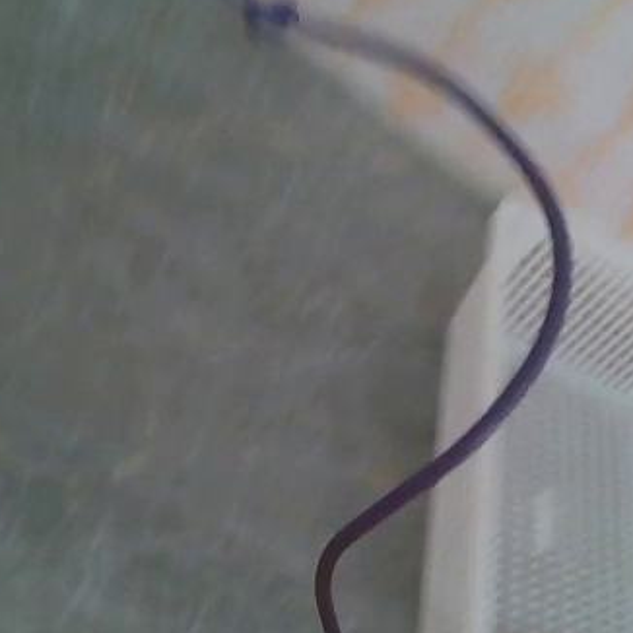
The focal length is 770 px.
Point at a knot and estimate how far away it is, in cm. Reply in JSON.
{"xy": [278, 12], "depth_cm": 61.5}
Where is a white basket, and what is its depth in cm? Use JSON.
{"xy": [610, 591], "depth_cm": 55.0}
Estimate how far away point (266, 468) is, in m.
0.460
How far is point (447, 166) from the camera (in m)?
0.656
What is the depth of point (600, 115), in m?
0.582
